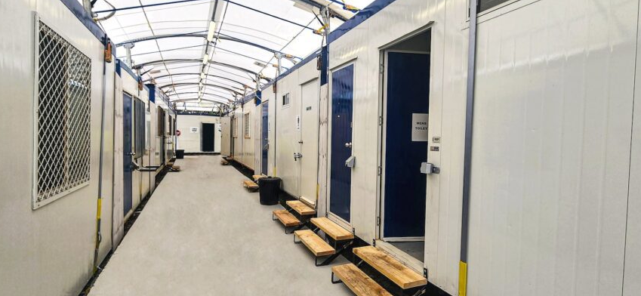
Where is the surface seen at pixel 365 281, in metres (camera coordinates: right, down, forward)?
(0.40, 1.16, 2.77)

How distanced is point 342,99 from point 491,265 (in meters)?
2.72

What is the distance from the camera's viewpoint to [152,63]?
28.9ft

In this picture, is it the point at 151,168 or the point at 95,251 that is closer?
the point at 95,251

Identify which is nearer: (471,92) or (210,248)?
(471,92)

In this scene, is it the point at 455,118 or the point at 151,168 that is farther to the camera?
the point at 151,168

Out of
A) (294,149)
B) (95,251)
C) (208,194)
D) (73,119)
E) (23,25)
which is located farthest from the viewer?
(208,194)

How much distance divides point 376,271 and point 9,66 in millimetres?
3246

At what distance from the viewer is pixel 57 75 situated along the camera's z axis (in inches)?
95.9

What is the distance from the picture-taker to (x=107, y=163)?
3.72m

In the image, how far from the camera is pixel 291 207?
522 cm

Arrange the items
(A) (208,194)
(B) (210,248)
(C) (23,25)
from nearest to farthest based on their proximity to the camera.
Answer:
1. (C) (23,25)
2. (B) (210,248)
3. (A) (208,194)

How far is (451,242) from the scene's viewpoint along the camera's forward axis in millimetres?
2365

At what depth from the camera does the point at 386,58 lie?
132 inches

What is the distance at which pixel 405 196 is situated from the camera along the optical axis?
11.5 ft

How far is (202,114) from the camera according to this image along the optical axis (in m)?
20.7

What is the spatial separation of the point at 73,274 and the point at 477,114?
3.41 m

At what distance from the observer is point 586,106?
153 cm

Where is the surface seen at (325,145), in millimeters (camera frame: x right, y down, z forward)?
(93, -39, 4762)

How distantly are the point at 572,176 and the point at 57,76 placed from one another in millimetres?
3333

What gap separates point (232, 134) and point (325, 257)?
11.8 m

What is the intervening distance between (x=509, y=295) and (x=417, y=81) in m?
2.25

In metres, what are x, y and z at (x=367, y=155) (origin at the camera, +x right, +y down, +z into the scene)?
(0.53, 0.08, 3.58)
